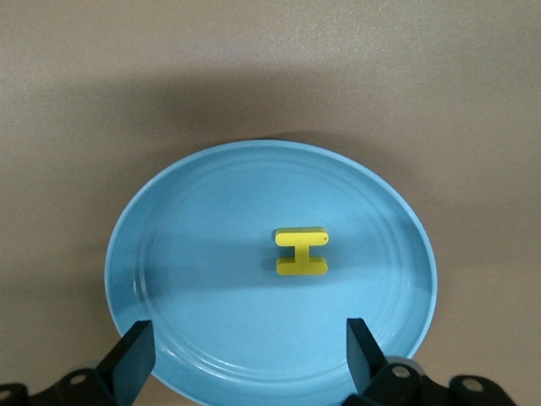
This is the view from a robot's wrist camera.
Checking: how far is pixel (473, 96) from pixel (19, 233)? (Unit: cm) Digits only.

28.9

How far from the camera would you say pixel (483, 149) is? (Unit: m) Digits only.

0.184

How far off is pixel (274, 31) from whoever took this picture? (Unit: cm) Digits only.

16.7

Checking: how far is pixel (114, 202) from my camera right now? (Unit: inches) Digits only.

8.0

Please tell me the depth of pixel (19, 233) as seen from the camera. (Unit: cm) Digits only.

21.4

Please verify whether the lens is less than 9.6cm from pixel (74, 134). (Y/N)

N

